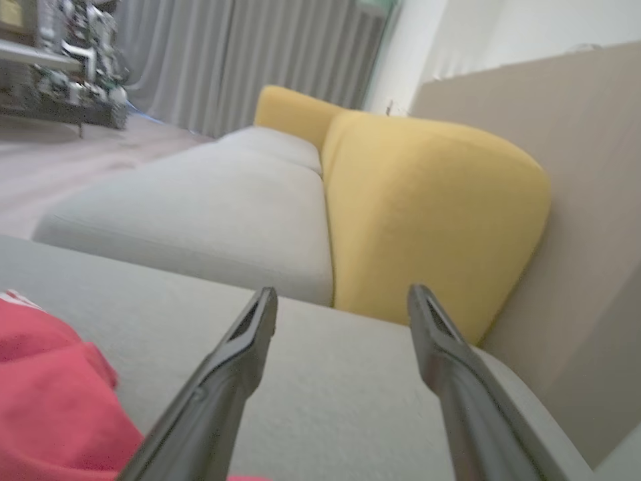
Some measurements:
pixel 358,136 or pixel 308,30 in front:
Pixel 358,136.
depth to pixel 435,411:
34.0 cm.
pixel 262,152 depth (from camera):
160.3 cm.
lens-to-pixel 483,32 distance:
162.9 cm.
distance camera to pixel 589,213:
51.4 cm.
